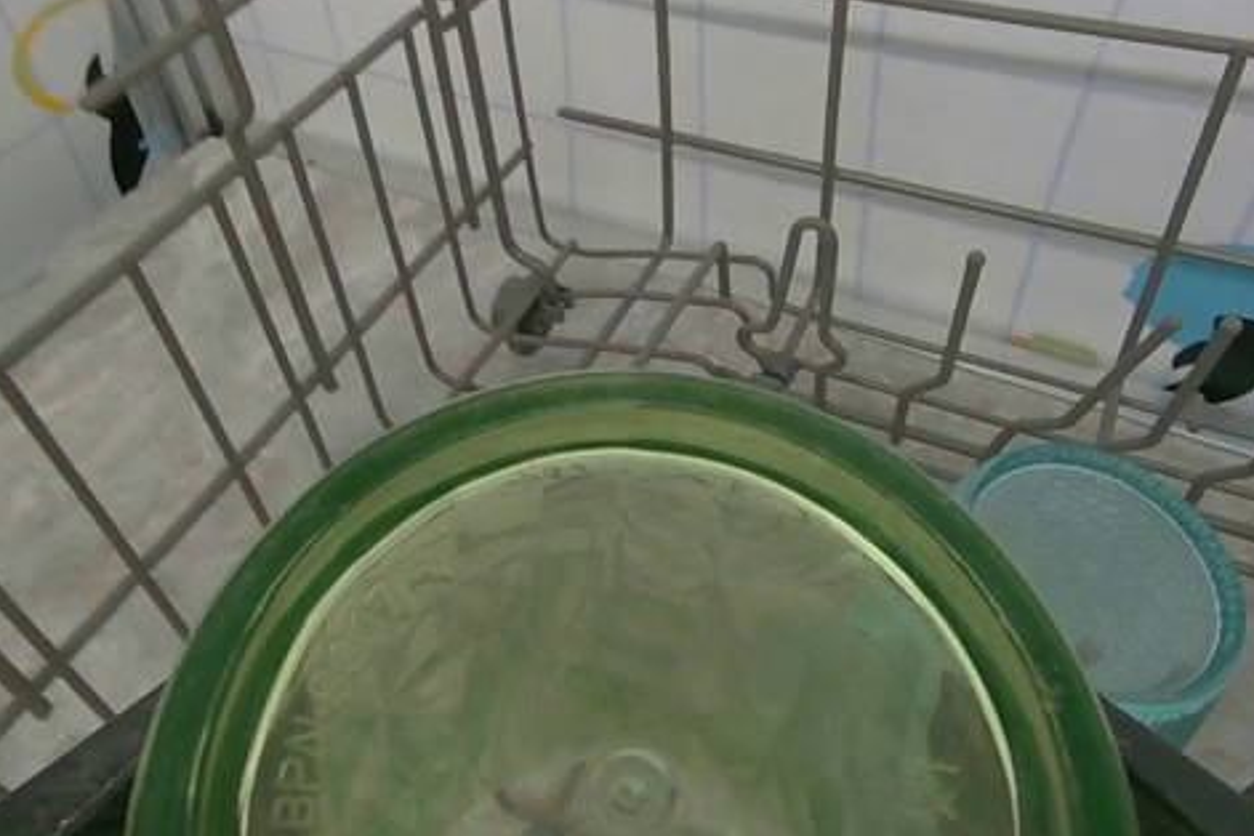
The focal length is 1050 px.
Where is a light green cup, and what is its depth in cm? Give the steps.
Location: (627, 704)
Opposite edges: (174, 670), (1082, 670)
Span in pixels = 1082 - 174 = 908 px
Physical span ≈ 6.5 cm
Depth = focal length · physical span / span in pixels = 1050 · 6.5 / 908 = 7.5 cm
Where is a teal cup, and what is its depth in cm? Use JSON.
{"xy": [1106, 584], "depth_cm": 18.3}
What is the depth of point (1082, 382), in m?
0.429
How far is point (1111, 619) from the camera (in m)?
0.179
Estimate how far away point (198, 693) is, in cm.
7.5
